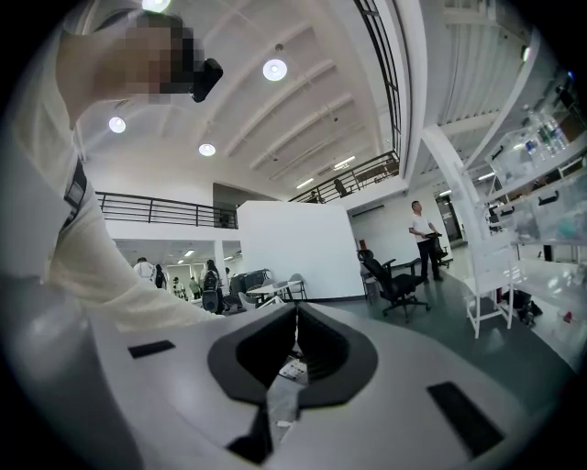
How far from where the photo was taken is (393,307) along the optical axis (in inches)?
67.90

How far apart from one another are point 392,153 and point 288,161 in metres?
5.03

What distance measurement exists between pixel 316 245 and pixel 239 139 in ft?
17.72

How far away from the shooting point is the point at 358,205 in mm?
4425

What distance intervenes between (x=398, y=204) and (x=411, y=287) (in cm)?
416.7

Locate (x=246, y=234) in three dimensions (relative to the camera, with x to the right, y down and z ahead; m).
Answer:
(-1.918, 0.011, 5.155)

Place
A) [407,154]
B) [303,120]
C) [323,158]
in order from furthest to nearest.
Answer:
[323,158], [303,120], [407,154]

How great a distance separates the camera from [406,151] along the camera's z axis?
7.489 ft

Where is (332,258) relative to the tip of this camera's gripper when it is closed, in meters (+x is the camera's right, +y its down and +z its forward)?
(0.882, 0.528, 3.141)

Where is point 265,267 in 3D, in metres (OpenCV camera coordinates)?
(-1.017, 1.109, 4.479)

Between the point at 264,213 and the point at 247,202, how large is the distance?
117.4 cm

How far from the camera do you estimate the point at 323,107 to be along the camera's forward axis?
14.526ft

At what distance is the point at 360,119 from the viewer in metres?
5.01

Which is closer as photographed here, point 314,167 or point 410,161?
point 410,161

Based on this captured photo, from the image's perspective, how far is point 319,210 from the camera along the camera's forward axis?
3.50m

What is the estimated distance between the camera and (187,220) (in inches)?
165.88

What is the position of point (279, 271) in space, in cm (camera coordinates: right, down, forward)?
(-51.6, 113.5, 415.0)

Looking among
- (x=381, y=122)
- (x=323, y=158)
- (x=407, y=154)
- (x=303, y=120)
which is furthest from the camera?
(x=323, y=158)

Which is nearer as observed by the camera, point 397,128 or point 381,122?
point 397,128

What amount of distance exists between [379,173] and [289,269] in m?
4.44

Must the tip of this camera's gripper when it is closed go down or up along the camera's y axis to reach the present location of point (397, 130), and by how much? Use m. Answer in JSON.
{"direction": "up", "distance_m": 2.822}

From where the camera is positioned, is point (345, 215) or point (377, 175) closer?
point (345, 215)

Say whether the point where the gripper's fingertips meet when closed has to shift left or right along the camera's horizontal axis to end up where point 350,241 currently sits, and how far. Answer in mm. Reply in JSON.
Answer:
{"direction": "right", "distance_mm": 1248}

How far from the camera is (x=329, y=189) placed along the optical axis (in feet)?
18.52

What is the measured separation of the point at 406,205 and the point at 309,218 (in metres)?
3.84

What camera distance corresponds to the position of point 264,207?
460.7 cm

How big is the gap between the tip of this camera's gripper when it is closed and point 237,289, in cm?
481.4
